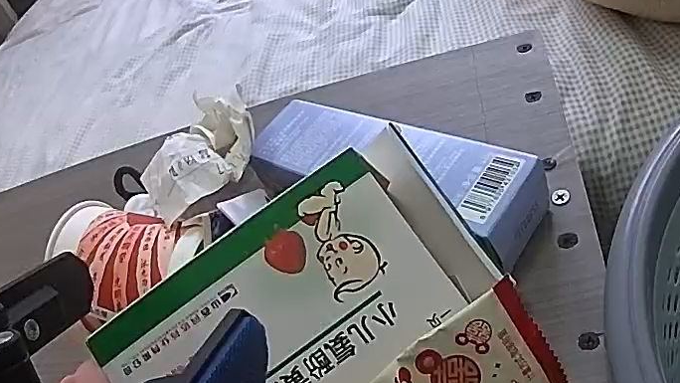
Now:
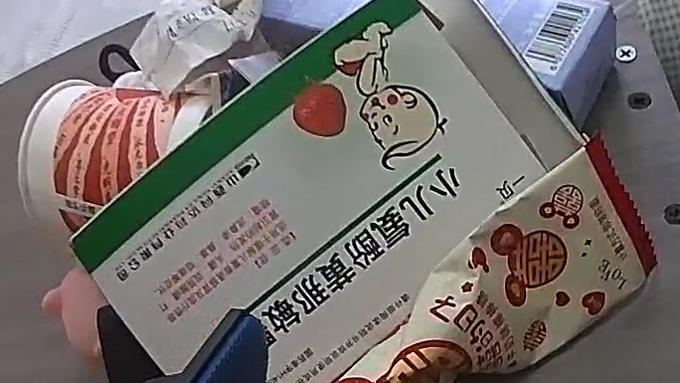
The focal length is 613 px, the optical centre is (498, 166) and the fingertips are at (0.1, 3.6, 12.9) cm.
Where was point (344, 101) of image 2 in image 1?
[304, 246]
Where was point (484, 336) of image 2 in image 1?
out of view
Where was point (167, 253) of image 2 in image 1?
[163, 356]
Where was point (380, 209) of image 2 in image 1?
[332, 333]
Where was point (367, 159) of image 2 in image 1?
[322, 293]
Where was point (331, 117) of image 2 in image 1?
[294, 258]
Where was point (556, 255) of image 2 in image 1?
[471, 375]
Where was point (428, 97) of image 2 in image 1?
[372, 245]
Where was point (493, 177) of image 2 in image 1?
[425, 310]
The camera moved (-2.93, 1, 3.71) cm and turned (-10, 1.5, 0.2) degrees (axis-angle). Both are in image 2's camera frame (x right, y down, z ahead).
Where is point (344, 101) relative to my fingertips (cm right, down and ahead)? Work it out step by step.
Same point in image 1: (304, 246)
Lens distortion: too large to triangulate
Estimated depth ≈ 16.4 cm
Right of the camera = (x - centre x) · depth / focal length = (344 - 498) · 16.4 / 613 = -4.1 cm
Down from the camera = (y - centre y) · depth / focal length = (101 - 166) · 16.4 / 613 = -1.7 cm
From the fingertips = (right, down, depth) - fingertips = (-4.1, -1.7, 16.4) - (0.1, 3.6, 12.9) = (-4.2, -5.3, 3.5) cm
If I closed now, would that point be between the fingertips? no
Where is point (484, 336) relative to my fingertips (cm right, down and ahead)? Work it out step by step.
Same point in image 1: out of view, so can't triangulate
Estimated depth ≈ 15.0 cm
Right of the camera ≈ -0.4 cm
Down from the camera ≈ 4.3 cm
From the fingertips = (right, down, depth) - fingertips = (-0.4, 4.3, 15.0) - (0.1, 3.6, 12.9) = (-0.5, 0.7, 2.1) cm
If I closed now, would that point be between the fingertips? no
